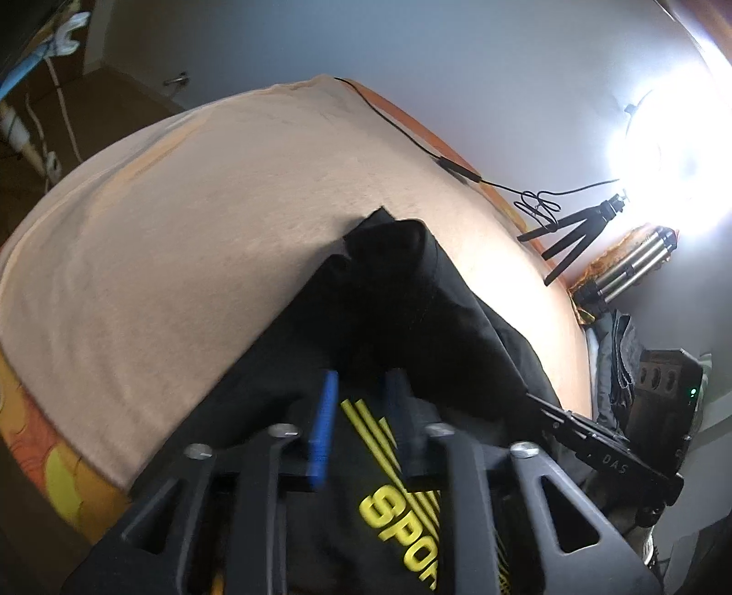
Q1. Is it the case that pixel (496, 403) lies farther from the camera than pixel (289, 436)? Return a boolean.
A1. True

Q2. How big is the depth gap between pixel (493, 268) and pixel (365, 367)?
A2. 6 inches.

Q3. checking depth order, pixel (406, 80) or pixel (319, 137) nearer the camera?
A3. Pixel (319, 137).

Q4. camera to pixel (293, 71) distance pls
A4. 16 inches.

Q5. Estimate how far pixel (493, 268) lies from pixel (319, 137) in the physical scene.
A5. 9 inches.

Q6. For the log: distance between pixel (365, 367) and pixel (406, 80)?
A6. 19 inches.

